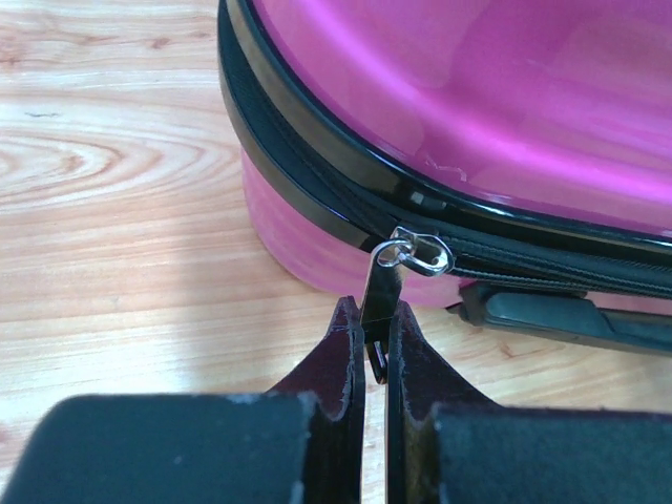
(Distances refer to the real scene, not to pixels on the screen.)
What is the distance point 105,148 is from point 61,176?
0.073ft

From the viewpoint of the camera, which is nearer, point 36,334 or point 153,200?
point 36,334

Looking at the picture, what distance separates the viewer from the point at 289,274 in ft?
0.719

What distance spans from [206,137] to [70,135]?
59 mm

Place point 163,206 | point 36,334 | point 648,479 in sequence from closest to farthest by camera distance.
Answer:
point 648,479 < point 36,334 < point 163,206

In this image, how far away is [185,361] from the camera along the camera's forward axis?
200 mm

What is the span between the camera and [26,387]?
187mm

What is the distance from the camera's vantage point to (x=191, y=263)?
0.698 feet

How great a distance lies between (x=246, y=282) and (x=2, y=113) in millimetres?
131

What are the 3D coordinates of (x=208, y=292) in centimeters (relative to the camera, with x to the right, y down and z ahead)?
(-5.7, 1.8, 21.0)

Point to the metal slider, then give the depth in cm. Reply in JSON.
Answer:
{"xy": [416, 252], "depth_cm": 10.1}

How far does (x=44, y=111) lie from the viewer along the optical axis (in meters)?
0.220

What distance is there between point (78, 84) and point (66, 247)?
81 millimetres

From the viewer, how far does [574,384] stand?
0.759 feet

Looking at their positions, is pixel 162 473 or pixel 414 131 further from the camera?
pixel 414 131

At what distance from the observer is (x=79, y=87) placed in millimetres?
227

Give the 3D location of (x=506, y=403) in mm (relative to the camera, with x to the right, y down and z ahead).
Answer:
(87, 77, 222)

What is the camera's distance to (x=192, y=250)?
215mm
